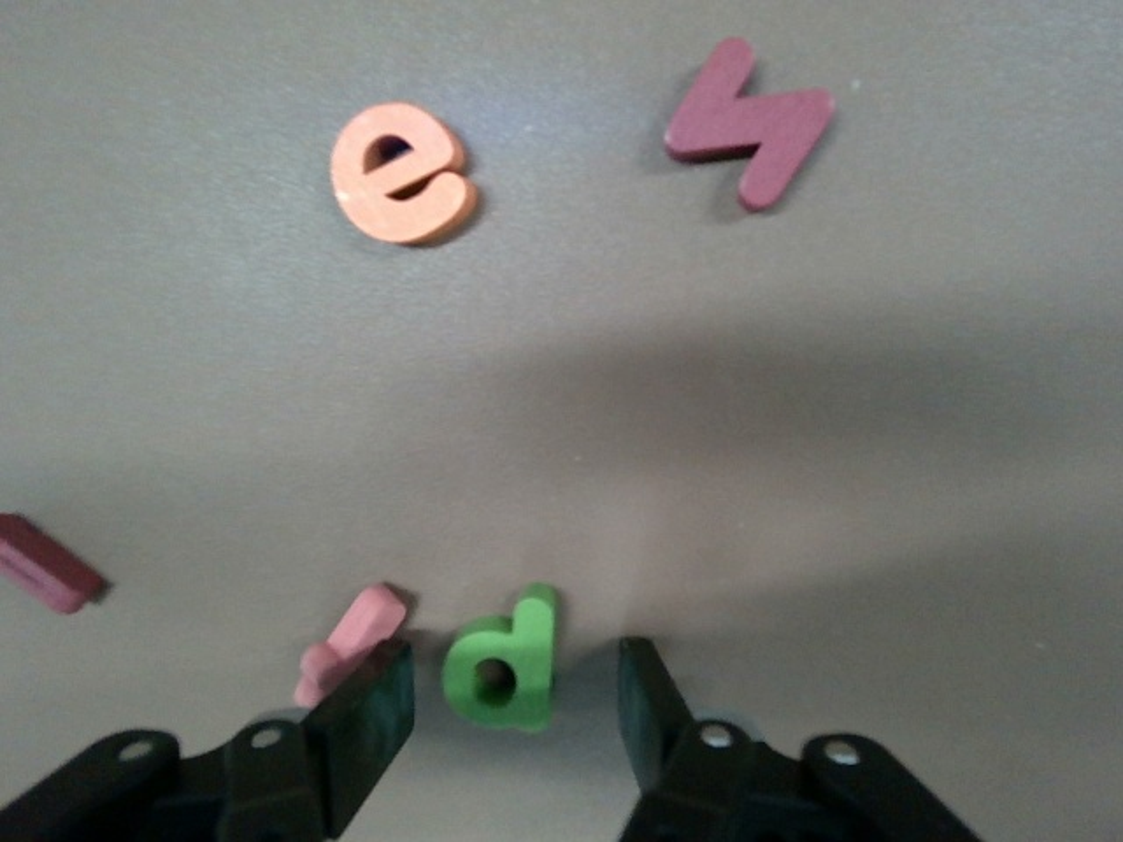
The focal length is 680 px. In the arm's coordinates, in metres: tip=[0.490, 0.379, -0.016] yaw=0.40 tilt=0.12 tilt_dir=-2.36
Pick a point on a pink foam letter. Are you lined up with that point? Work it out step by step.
Pink foam letter: at (346, 639)
Going straight down, the gripper lands at: (521, 670)
Error right in the image ≈ -0.036 m
Error up in the image ≈ 0.014 m
Image right, in the arm's axes = (cos(yaw), sin(yaw)) = (cos(0.40), sin(0.40)) = (0.921, 0.389)
Image up, in the arm's axes = (-sin(yaw), cos(yaw)) = (-0.389, 0.921)
Move = error right · image right + error up · image up = -0.036 · (0.921, 0.389) + 0.014 · (-0.389, 0.921) = (-0.039, -0.001) m
Target = tip + move = (0.490, 0.379) + (-0.039, -0.001) = (0.451, 0.378) m
Length of the move = √((-0.039)² + (-0.001)²) = 0.039 m
Lined up (within 0.02 m)? 0.039 ≥ 0.02, so no
